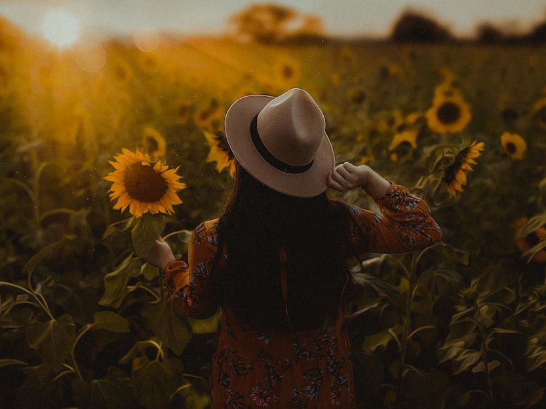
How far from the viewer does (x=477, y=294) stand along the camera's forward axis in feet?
4.50

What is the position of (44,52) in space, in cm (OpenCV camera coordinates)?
(-146, -98, 344)

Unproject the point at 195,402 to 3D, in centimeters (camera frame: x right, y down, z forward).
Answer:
(-20, 52, 140)

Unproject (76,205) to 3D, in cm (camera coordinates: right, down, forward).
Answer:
(-77, 1, 211)

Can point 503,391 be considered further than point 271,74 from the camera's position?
No

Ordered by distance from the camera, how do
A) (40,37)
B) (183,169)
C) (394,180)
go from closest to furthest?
(394,180), (183,169), (40,37)

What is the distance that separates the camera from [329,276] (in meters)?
1.11

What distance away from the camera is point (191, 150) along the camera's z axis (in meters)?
2.35

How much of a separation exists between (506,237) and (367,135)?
0.76 meters

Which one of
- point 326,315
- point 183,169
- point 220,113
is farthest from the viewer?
point 220,113

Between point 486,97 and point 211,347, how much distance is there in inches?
130

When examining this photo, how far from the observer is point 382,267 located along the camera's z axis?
5.49 ft

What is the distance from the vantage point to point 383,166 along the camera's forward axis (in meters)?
2.01

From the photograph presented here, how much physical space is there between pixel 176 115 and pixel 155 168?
1.86 m

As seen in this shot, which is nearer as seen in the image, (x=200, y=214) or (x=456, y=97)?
(x=200, y=214)

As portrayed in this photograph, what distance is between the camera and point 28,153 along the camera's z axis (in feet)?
7.61

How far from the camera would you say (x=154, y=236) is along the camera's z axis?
3.75 ft

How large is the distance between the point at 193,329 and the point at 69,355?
0.37 m

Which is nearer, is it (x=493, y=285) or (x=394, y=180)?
(x=493, y=285)

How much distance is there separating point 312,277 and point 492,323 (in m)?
0.65

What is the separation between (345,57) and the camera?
4603 mm

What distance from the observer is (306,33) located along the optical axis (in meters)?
3.14

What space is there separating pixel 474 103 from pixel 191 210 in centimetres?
263
